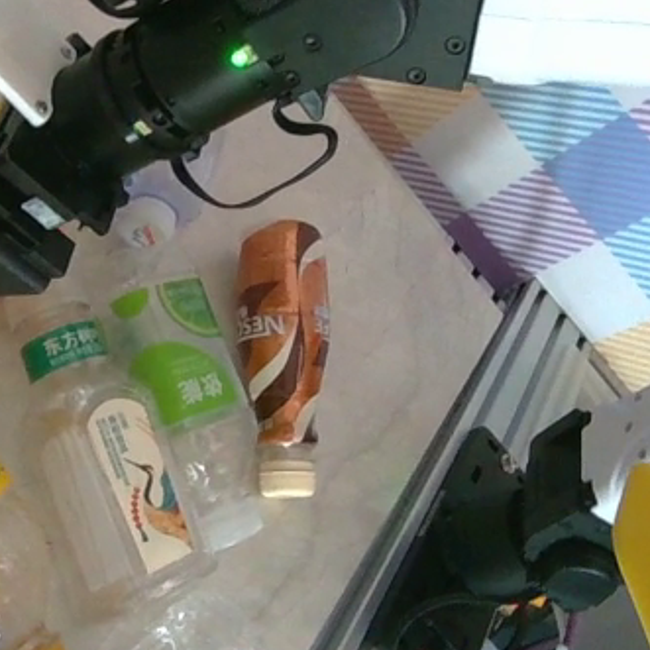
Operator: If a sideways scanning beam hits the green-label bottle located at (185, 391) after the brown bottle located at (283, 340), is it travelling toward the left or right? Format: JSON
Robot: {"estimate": "left"}
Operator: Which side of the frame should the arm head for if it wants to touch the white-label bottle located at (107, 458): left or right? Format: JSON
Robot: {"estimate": "left"}
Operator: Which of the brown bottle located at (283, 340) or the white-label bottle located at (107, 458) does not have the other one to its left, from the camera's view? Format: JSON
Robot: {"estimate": "the white-label bottle"}
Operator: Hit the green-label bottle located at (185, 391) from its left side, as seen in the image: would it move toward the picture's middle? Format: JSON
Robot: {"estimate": "yes"}
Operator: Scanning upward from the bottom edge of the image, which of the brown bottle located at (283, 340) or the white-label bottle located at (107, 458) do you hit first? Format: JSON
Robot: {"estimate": "the white-label bottle"}
